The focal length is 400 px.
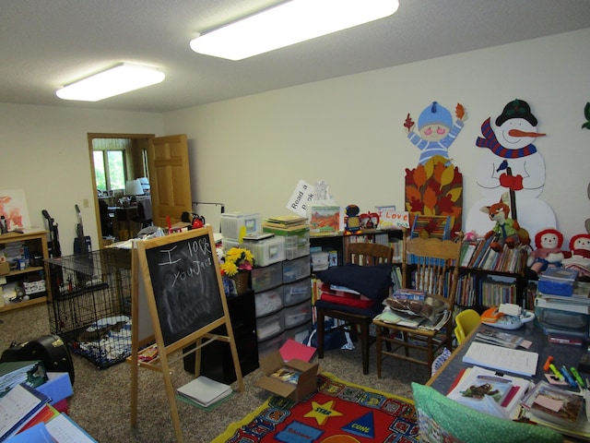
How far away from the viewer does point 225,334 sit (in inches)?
114

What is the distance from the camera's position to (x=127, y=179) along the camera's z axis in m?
9.59

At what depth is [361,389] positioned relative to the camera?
2.72 metres

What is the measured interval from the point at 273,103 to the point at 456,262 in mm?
2820

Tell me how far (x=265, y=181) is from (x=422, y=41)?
252 cm

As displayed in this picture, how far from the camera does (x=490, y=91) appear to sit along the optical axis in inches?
126

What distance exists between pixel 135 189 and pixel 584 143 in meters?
8.30

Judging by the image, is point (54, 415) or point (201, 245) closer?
point (54, 415)

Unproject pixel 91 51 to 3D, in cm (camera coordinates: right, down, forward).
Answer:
(-141, -118, 278)

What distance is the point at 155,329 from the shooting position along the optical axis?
220 cm

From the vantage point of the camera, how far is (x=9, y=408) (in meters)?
1.35

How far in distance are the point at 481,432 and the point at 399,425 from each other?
4.65ft

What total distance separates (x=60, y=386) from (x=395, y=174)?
309 cm

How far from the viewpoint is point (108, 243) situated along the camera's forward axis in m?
7.40

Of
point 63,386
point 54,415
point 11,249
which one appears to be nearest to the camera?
point 54,415

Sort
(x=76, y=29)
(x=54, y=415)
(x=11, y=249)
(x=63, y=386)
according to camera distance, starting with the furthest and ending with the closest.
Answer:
1. (x=11, y=249)
2. (x=76, y=29)
3. (x=63, y=386)
4. (x=54, y=415)

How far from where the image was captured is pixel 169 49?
2.81 meters

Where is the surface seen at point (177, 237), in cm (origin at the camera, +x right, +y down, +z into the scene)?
(-71, 10, 242)

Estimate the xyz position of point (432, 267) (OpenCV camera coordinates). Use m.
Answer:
(1.09, 0.36, 3.17)

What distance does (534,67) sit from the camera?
2.99 meters

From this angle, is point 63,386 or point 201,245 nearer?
point 63,386

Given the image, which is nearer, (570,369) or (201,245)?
(570,369)

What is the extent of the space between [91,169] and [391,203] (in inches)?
162
